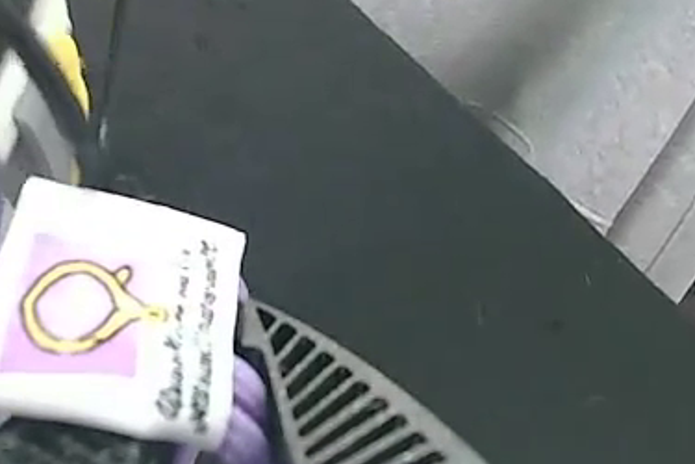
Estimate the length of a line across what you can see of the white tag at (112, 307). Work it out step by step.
Actual size ≈ 3.0 cm
Endpoints: (93, 426), (130, 199)
Size in pixels = sqrt((130 - 93)^2 + (426 - 199)^2) = 230 px
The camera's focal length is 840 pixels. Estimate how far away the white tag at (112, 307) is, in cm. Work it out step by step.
Depth = focal length * actual size / size in pixels = 840 * 3.0 / 230 = 11.0 cm
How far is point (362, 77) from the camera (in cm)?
49.8
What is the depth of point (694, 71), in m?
0.64
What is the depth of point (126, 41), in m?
0.45
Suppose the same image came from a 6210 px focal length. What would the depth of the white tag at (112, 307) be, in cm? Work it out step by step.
Depth = focal length * actual size / size in pixels = 6210 * 3.0 / 230 = 81.0 cm
